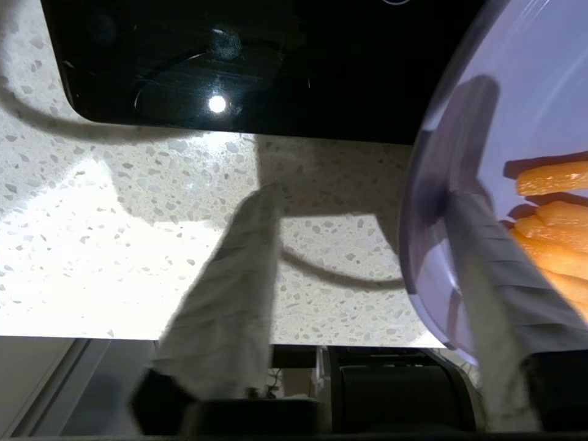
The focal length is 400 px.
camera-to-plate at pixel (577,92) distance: 11.9 cm
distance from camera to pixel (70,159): 13.8 cm
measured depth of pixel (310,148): 13.3 cm
